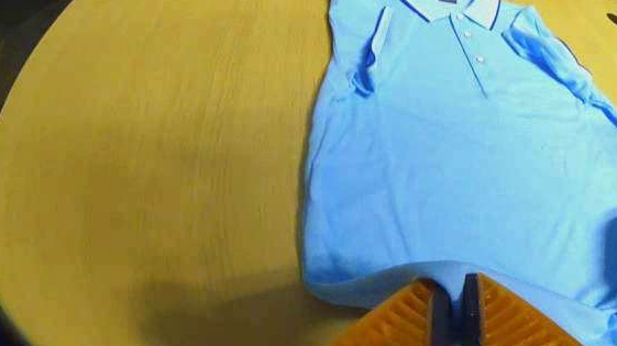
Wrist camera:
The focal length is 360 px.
How far away does pixel column 421, row 138 sit from the point where this was shot?
A: 44 mm
B: 281 mm
C: 151 mm
D: 81 mm

B: 281 mm

What is the distance between the camera and pixel column 420, row 235?
A: 236 mm
B: 130 mm

A: 236 mm

What distance separates pixel column 412, row 249 from the camera?
A: 136 mm
B: 231 mm
C: 80 mm

B: 231 mm

